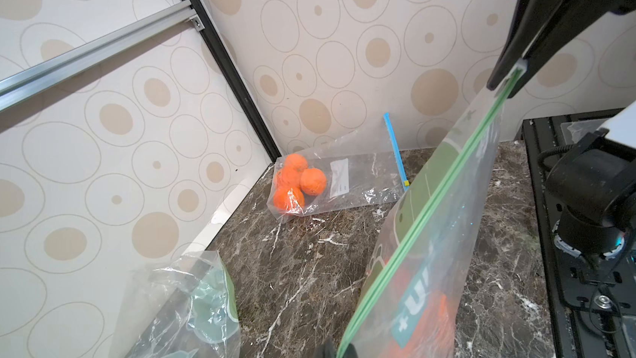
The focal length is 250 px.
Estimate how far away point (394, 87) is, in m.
0.622
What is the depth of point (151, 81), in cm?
58.5
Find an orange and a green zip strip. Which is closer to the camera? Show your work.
Orange: at (312, 181), depth: about 62.1 cm
Green zip strip: at (358, 321), depth: about 9.2 cm
Compare the depths: 9.2 < 62.1
Closer to the camera: green zip strip
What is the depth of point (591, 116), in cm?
50.1
